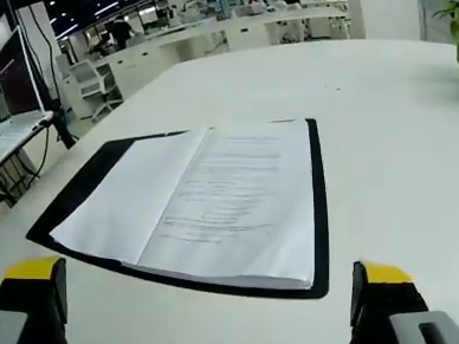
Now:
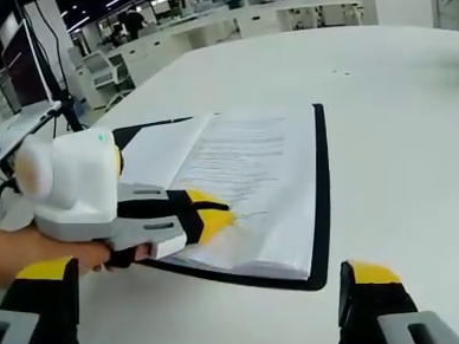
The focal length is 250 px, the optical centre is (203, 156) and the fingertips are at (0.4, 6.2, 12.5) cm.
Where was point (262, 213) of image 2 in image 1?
[261, 226]
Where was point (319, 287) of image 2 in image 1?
[322, 296]
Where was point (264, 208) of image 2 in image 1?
[263, 221]
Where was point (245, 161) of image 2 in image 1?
[243, 175]
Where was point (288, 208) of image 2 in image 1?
[286, 221]
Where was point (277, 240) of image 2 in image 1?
[278, 252]
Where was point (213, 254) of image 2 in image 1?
[214, 266]
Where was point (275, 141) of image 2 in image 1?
[271, 156]
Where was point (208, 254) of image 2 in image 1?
[209, 267]
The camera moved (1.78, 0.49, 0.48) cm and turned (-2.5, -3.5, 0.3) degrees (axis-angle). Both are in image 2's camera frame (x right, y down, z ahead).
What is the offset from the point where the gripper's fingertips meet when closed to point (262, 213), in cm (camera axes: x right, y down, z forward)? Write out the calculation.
Match in image 1: (261, 226)
Lens distortion: too large to triangulate
Depth by eye ≈ 24.5 cm
Right of the camera ≈ 5.9 cm
Down from the camera ≈ 5.8 cm
Offset = (right, down, depth) - fingertips = (5.9, 5.8, 24.5) - (0.4, 6.2, 12.5) = (5.5, -0.4, 12.0) cm
If I closed now, would that point be between the fingertips? no
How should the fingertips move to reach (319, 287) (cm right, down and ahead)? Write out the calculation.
Match in image 1: (322, 296)
Lens distortion: too large to triangulate
Depth by eye ≈ 17.1 cm
Right of the camera ≈ 9.7 cm
Down from the camera ≈ 10.9 cm
Offset = (right, down, depth) - fingertips = (9.7, 10.9, 17.1) - (0.4, 6.2, 12.5) = (9.3, 4.7, 4.6) cm
If I closed now, would that point be between the fingertips? no
